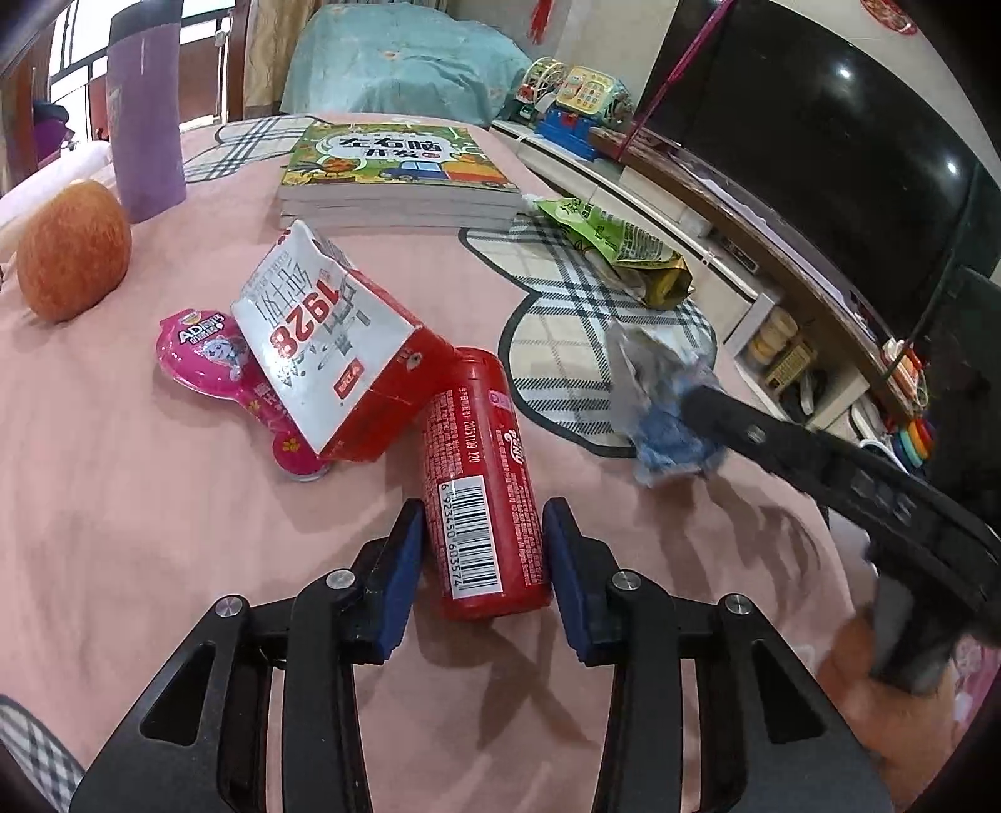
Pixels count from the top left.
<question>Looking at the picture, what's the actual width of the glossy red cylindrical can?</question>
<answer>around 3.0 cm</answer>
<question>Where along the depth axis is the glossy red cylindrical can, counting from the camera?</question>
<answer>around 10.2 cm</answer>
